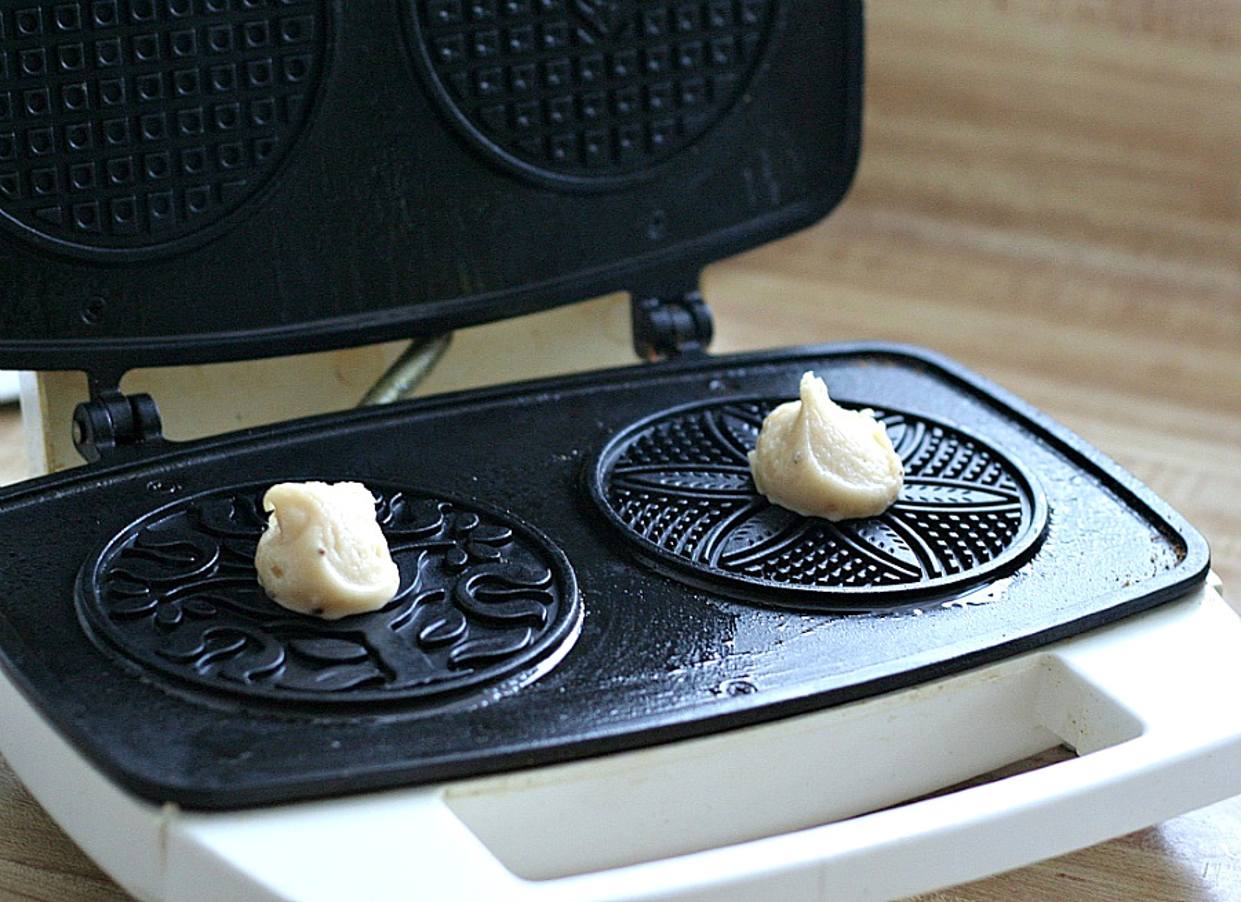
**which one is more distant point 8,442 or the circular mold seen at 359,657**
point 8,442

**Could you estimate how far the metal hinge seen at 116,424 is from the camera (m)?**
about 0.650 m

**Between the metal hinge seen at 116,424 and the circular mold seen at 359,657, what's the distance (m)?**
about 0.118 m

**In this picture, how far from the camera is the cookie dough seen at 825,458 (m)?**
about 0.639 m

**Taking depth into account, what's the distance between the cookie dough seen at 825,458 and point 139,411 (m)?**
about 0.182 m

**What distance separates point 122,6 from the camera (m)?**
about 0.632 m

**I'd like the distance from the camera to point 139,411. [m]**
about 0.654 m

